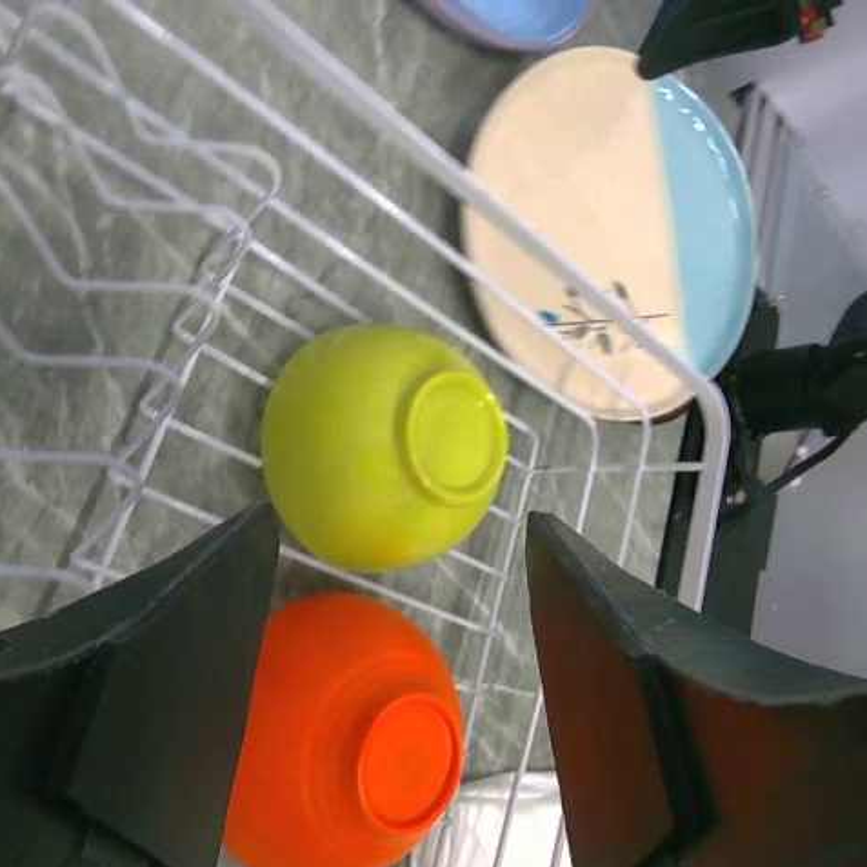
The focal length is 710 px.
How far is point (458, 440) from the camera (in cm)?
27.9
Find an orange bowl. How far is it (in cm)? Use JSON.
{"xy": [351, 753], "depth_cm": 23.9}
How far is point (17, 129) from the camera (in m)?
0.26
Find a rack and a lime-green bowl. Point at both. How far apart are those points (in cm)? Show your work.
Rack: at (93, 268), depth ≈ 27.7 cm
Lime-green bowl: at (384, 431), depth ≈ 26.5 cm
Difference in the image plane ≈ 13.2 cm
Depth difference = 27.7 - 26.5 = 1.2 cm
Distance = sqrt(difference in the image plane^2 + depth difference^2) = sqrt(13.2^2 + 1.2^2) = 13.3 cm
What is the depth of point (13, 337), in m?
0.26
